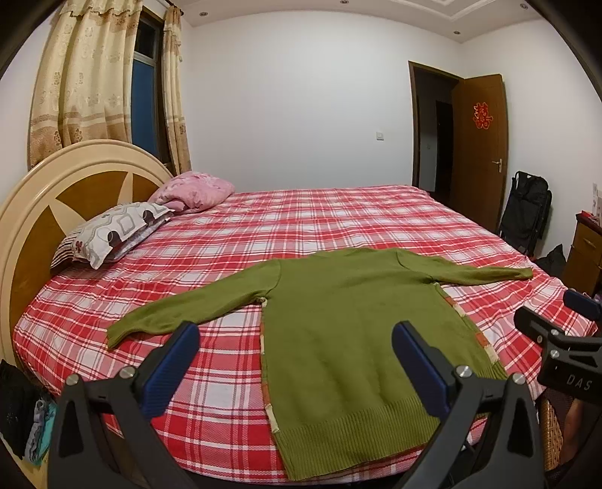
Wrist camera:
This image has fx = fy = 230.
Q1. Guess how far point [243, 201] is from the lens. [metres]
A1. 1.356 m

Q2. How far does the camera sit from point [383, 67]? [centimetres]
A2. 176.2 cm

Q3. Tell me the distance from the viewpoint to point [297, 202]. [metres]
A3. 1.234 m

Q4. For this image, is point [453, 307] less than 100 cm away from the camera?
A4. Yep

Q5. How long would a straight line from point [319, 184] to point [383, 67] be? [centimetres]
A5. 161.9 cm

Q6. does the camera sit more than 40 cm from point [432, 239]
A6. Yep

